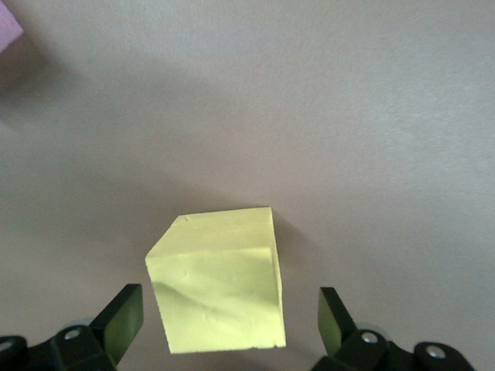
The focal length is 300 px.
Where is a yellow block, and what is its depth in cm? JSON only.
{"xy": [213, 270], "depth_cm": 14.5}
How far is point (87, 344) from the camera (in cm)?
9.9
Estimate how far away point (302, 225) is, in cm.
19.7
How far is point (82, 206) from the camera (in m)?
0.207
